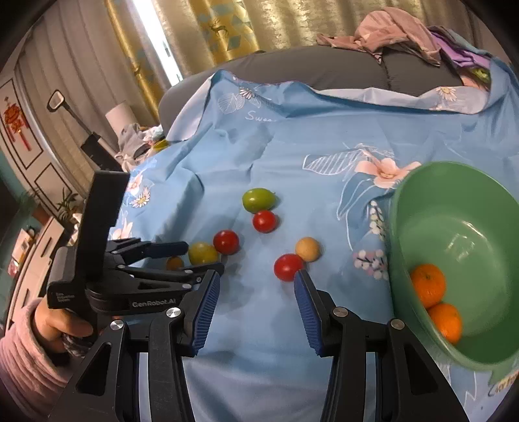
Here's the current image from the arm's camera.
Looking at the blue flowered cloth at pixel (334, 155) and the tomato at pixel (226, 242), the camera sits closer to the tomato.
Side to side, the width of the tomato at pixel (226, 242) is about 0.032 metres.
